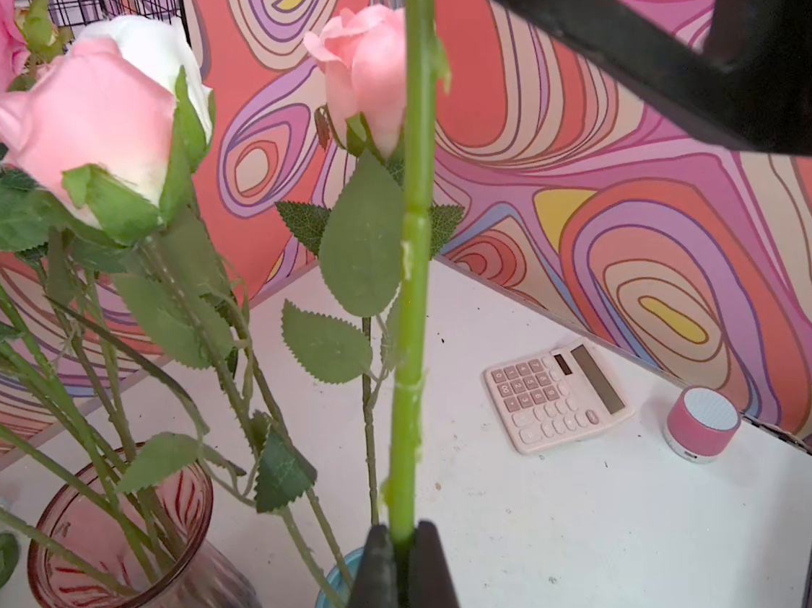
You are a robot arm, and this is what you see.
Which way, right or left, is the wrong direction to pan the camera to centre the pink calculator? left
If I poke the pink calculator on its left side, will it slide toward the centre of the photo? no
